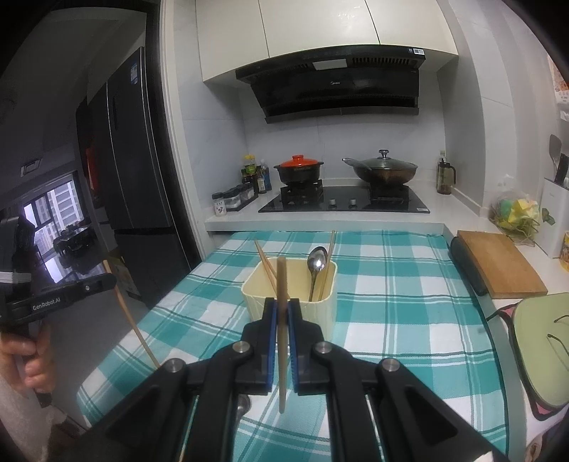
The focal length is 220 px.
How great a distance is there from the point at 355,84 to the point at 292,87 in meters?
0.318

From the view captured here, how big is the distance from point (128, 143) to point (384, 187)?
4.311ft

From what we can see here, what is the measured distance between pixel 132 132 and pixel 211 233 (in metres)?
0.712

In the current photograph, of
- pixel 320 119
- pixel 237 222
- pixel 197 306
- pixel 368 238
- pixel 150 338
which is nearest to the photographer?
pixel 150 338

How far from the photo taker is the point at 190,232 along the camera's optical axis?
96.0 cm

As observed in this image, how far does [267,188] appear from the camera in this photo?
1329 mm

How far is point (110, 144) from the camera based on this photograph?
927 mm

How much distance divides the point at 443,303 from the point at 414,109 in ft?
3.297

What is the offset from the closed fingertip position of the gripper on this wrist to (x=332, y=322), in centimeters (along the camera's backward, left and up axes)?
(-25.2, -9.5, -10.6)

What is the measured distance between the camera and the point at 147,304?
1639mm

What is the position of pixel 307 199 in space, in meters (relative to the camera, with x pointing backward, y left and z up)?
(-1.008, -0.125, 0.217)

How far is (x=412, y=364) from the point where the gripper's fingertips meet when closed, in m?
0.330

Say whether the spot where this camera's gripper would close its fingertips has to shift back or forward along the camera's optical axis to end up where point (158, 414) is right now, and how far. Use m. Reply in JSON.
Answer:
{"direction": "back", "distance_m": 0.089}

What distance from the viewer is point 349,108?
37.82 inches

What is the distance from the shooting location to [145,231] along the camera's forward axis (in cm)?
113.2

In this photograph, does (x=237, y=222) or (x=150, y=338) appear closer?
(x=150, y=338)

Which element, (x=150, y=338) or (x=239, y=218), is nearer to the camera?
(x=150, y=338)

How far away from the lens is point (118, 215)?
119.2 cm

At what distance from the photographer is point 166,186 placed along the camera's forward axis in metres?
0.878

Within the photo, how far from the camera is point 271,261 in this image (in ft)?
1.501

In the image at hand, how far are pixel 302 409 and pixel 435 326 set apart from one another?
30.7 cm

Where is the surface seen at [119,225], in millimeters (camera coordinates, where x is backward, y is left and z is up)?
(-1243, 1146, 147)

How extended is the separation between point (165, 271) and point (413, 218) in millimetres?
1332

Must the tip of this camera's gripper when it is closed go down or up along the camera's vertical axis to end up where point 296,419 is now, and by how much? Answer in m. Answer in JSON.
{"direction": "down", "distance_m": 0.227}

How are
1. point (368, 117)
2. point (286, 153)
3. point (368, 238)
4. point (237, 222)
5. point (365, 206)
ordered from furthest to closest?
point (286, 153) → point (368, 117) → point (237, 222) → point (365, 206) → point (368, 238)

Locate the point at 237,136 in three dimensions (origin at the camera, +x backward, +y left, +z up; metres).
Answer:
(-1.198, 0.263, 0.668)
